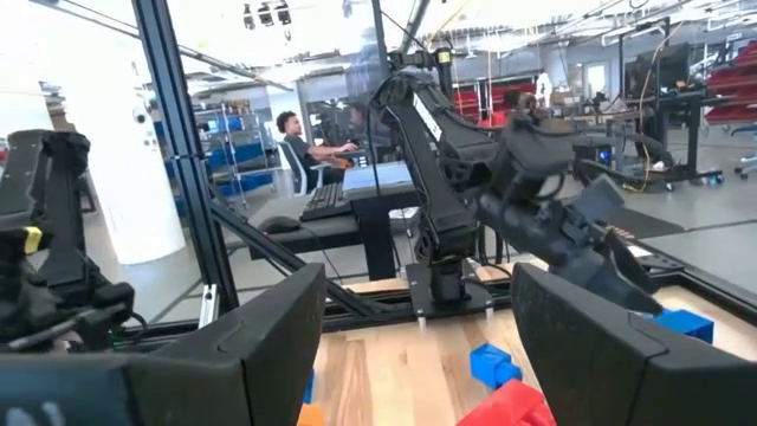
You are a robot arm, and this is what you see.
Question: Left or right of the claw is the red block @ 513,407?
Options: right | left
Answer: right

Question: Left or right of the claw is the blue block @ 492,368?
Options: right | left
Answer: right

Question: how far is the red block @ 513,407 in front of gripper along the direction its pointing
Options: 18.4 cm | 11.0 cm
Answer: 18.4 cm

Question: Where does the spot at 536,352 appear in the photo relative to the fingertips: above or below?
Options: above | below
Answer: below

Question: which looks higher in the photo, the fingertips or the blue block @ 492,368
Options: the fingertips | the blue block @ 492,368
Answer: the fingertips

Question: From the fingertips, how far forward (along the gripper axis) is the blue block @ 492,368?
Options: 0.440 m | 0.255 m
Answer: 0.255 m

